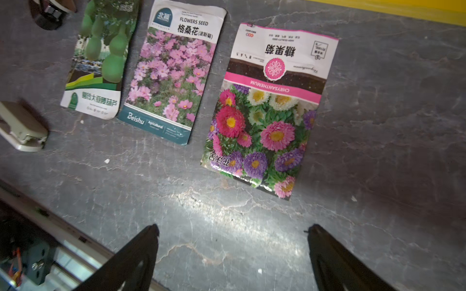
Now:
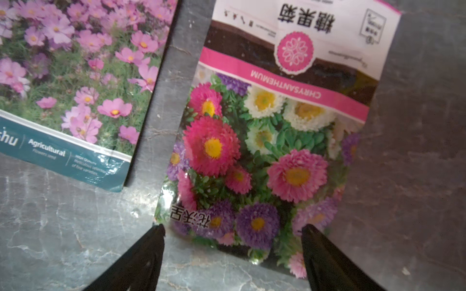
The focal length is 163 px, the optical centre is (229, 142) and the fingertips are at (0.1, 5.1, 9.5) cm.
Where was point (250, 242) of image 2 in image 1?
[251, 174]
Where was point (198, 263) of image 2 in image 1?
[223, 186]
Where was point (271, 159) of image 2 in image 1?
[262, 127]
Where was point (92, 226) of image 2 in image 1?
[171, 164]
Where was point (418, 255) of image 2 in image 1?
[362, 188]
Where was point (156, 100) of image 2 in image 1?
[203, 100]
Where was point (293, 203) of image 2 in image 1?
[274, 151]
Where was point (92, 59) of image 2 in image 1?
[176, 82]
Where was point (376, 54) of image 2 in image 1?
[323, 64]
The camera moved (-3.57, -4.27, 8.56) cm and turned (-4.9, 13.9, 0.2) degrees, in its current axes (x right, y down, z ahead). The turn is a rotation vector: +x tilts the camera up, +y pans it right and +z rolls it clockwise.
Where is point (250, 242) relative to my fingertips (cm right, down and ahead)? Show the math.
Same point in image 1: (251, 174)
Lens distortion: small
With the camera's turn undone = (251, 174) rotated by (4.9, -13.9, -0.2) degrees = (211, 160)
Parallax in y = 160 - 242 = -82 px
Pixels from centre = 160 - 142 = 18 px
Depth = (focal length * move down - pixels from centre * move ahead) / parallax = (163 * (-4.27) - 18 * 8.56) / (-82) = (-696.01 - 154.08) / (-82) = -850.09 / (-82) = 10.4 cm
Right of the camera: about 1.3 cm
Down from the camera: about 5.9 cm
Offset = (right, down, depth) - fingertips = (1.3, 5.9, 10.4) - (0.1, 5.1, 9.5) = (1.2, 0.8, 0.9) cm
Between the fingers? maybe
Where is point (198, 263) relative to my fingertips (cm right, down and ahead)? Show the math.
Same point in image 1: (223, 186)
Lens distortion: small
With the camera's turn undone = (223, 186) rotated by (4.9, -13.9, -0.2) degrees = (183, 173)
Parallax in y = 173 - 263 = -90 px
Pixels from centre = 173 - 142 = 31 px
Depth = (focal length * move down - pixels from centre * move ahead) / parallax = (163 * (-4.27) - 31 * 8.56) / (-90) = (-696.01 - 265.36) / (-90) = -961.37 / (-90) = 10.7 cm
Right of the camera: about -2.0 cm
Down from the camera: about 7.4 cm
Offset = (right, down, depth) - fingertips = (-2.0, 7.4, 10.7) - (0.1, 5.1, 9.5) = (-2.1, 2.3, 1.2) cm
Between the fingers? no
